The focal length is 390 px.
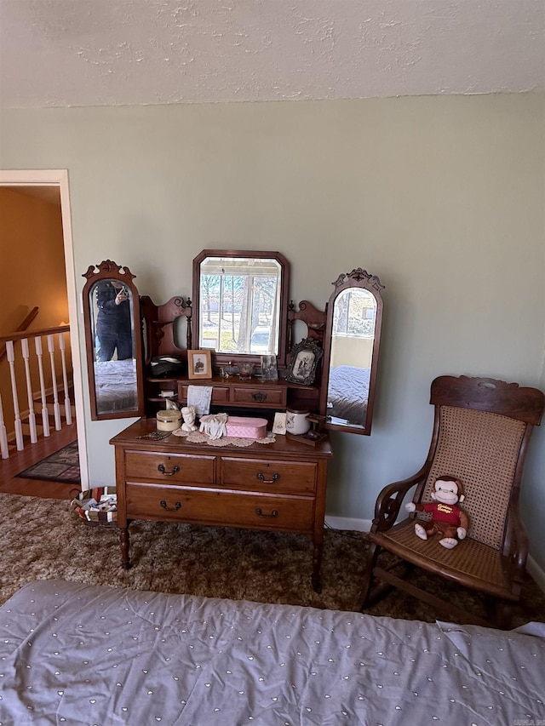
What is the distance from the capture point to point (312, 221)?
222cm

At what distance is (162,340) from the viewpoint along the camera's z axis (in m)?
2.36

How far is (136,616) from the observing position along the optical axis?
1.05 m

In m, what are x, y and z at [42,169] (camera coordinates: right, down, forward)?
(-1.41, -1.18, 2.36)

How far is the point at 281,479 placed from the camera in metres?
1.91

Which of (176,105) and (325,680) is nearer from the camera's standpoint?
(325,680)

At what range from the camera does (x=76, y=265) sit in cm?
246

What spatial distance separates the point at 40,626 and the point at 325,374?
60.3 inches

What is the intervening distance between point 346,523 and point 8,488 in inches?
97.5

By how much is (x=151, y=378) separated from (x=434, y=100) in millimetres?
2146

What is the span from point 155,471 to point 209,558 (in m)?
0.64

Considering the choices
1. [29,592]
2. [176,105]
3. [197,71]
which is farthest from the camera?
[176,105]

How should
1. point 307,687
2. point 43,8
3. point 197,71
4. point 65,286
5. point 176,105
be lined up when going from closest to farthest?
point 307,687
point 43,8
point 197,71
point 176,105
point 65,286

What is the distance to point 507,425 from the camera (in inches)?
75.4

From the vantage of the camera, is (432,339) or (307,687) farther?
(432,339)

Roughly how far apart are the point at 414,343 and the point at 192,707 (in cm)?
194

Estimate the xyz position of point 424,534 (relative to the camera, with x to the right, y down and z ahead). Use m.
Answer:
(0.71, 0.80, 1.81)

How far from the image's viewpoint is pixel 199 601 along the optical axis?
44.6 inches

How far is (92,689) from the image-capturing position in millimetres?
833

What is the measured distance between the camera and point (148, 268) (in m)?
2.38

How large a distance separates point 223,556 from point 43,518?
1.26 metres

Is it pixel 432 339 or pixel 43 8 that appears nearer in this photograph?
pixel 43 8

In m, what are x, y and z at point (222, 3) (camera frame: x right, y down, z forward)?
(-0.18, -1.29, 1.38)
